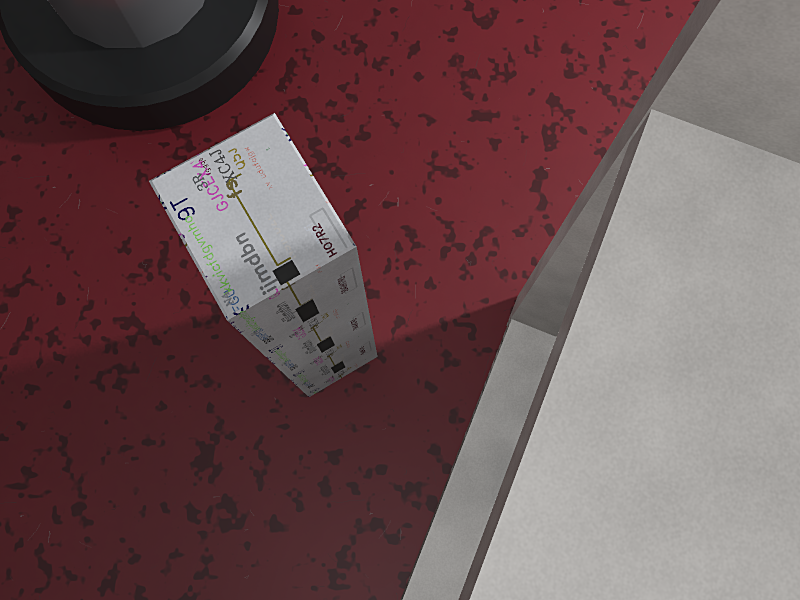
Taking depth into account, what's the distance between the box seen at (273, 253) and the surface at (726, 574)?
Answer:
13 cm
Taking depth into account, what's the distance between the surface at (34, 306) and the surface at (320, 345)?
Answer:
19 cm
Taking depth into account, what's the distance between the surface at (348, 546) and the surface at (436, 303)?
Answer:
13 cm
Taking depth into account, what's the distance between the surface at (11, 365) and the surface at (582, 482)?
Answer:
34 cm
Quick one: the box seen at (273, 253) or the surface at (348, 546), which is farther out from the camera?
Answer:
the surface at (348, 546)
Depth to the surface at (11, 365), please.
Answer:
40 cm
